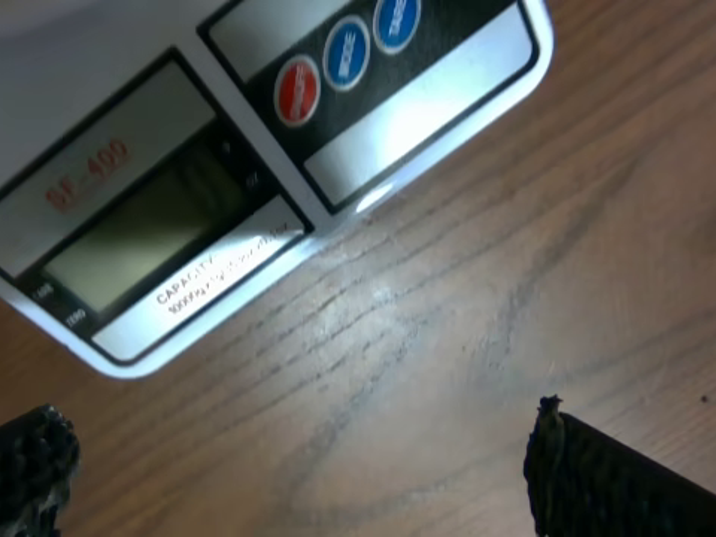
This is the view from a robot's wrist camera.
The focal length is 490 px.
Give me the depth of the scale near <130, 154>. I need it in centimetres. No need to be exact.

11 cm

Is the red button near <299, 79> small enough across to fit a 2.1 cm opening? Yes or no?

yes

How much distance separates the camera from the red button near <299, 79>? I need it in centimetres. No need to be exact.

11 cm

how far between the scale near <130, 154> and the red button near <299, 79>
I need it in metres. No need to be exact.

0.04 m

